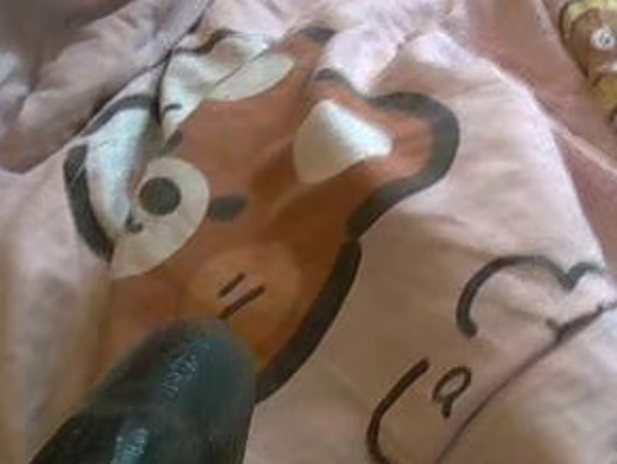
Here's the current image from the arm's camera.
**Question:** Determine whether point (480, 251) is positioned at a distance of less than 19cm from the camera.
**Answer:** No

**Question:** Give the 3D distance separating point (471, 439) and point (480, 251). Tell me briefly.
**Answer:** The straight-line distance between point (471, 439) and point (480, 251) is 6.3cm.

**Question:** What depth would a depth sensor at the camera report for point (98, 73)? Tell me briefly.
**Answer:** The depth at point (98, 73) is 48.1cm.

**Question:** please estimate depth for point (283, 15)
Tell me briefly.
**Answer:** From the lens, point (283, 15) is about 53.2cm away.

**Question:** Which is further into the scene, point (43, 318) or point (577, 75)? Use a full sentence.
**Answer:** Of point (43, 318) and point (577, 75), the one sitting further away is point (577, 75).

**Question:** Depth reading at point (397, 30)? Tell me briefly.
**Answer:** Point (397, 30) is at a depth of 46.3cm.

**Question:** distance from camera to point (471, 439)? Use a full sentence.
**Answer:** The distance between the camera and point (471, 439) comes out to 25.9cm.

